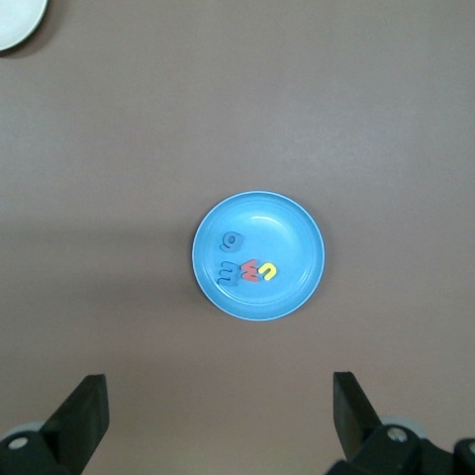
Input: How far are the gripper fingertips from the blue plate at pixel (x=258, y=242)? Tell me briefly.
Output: roughly 42.5 cm
